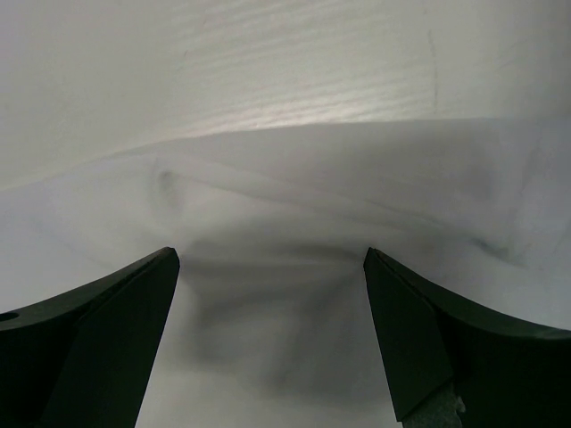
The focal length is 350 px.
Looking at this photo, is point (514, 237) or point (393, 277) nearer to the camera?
point (393, 277)

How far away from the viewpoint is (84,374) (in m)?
0.081

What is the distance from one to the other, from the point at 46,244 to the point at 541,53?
236 millimetres

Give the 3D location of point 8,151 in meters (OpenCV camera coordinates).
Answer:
(-0.138, -0.034, 0.172)

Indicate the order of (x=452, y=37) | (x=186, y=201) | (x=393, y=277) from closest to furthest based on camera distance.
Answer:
(x=393, y=277) → (x=452, y=37) → (x=186, y=201)

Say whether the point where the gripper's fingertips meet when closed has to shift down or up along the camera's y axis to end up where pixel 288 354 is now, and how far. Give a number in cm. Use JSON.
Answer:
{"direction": "down", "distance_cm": 4.7}

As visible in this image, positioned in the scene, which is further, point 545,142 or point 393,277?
point 545,142

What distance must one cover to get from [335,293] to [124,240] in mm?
104

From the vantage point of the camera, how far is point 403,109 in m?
0.141

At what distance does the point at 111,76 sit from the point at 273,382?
6.41 inches

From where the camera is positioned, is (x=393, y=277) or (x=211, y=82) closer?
(x=393, y=277)

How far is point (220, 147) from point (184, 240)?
0.047m

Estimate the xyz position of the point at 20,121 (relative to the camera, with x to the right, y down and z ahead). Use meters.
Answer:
(-0.130, -0.048, 0.168)

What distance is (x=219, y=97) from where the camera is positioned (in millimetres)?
152

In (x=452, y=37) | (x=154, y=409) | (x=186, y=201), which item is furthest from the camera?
(x=154, y=409)

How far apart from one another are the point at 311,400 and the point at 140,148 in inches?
5.67

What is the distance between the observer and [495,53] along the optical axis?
13.3cm

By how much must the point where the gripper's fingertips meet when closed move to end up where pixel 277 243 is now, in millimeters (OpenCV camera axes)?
(2, -6, 8)

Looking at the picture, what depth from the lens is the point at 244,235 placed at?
0.159 meters

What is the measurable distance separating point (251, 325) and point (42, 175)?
126 millimetres

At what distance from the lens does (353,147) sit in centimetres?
14.6

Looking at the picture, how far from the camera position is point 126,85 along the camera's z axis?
0.157 meters

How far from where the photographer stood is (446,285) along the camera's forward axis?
5.87 inches

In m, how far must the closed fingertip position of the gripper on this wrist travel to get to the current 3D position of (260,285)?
0.020

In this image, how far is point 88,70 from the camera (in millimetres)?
159

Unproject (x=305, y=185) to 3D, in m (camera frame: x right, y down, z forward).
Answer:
(0.009, -0.015, 0.152)

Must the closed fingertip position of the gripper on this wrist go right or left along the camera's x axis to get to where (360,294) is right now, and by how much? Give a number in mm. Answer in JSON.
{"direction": "right", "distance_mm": 40}
